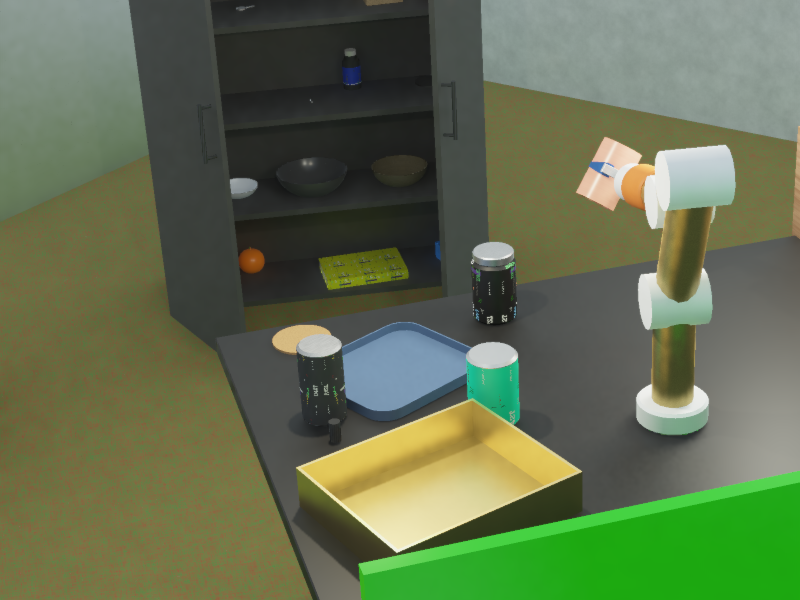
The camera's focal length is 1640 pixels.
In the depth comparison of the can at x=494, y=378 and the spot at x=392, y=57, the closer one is the can at x=494, y=378.
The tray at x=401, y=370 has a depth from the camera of two hundred fifty-three centimetres.
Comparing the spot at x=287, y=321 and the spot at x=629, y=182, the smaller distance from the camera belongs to the spot at x=629, y=182.
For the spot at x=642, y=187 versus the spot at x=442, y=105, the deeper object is the spot at x=442, y=105.
